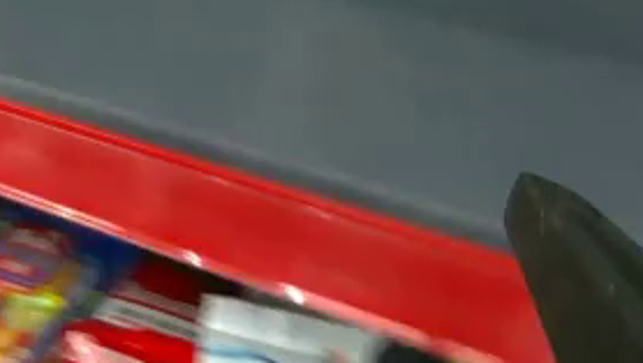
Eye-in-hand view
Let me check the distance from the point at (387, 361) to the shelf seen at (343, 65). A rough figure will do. 445 mm.
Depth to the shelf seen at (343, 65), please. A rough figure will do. 346 mm.
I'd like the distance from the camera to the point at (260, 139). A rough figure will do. 294 mm.
